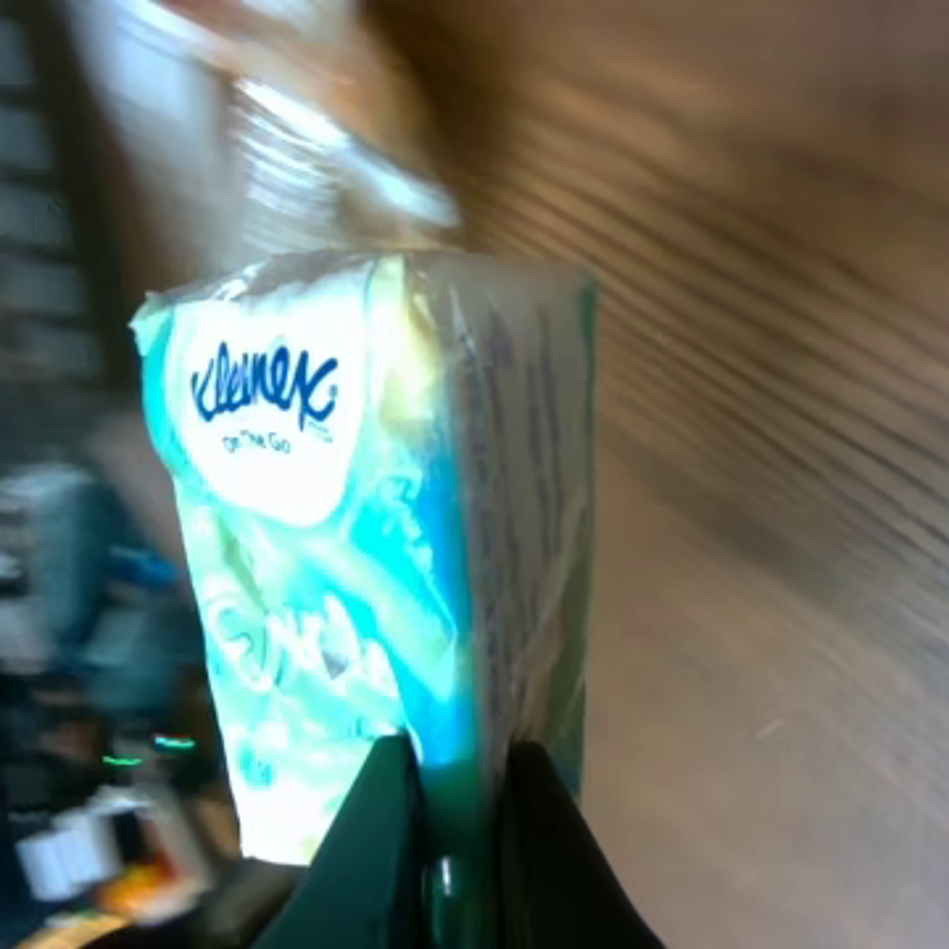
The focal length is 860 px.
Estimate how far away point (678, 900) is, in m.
0.234
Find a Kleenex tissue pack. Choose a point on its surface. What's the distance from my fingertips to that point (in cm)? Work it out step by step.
Where the fingertips would meet: at (483, 785), depth ≈ 9.5 cm
Kleenex tissue pack: at (367, 380), depth ≈ 7.2 cm
Ahead = object depth - fingertip depth = 7.2 - 9.5 = -2.3 cm
Right of the fingertips ≈ -1.0 cm
Down from the fingertips ≈ -4.2 cm
Straight-line distance = √(ahead² + right² + down²) = √((-2.3)² + (-1.0)² + (-4.2)²) = 4.9 cm
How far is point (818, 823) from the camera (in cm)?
17.7
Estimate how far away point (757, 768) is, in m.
0.187
